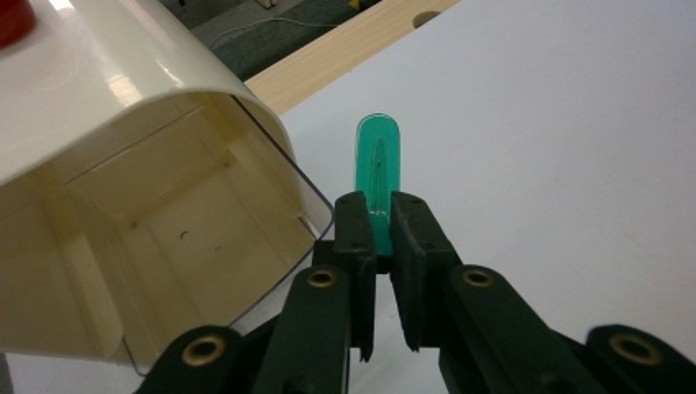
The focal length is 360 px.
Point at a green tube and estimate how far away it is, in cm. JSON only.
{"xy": [378, 174], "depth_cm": 13.2}
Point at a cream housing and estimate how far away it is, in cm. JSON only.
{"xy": [156, 247], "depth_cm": 29.8}
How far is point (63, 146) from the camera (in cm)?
9.4
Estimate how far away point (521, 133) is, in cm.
34.8
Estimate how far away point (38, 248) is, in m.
0.18
